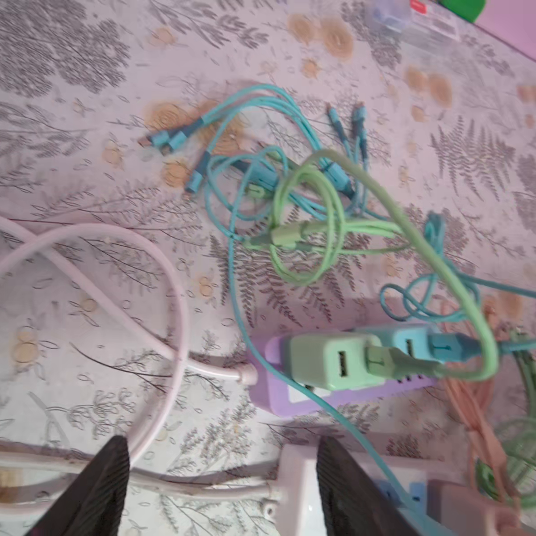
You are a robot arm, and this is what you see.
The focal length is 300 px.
How far must the end effector move forward until its tips are level with the purple power strip at <268, 393>?
1. 49 mm
2. 133 mm
3. 81 mm
4. 217 mm
3
Quick one: lateral offset from the jaws to the purple power strip at <268, 393>?
1. right by 30 mm
2. left by 30 mm
1
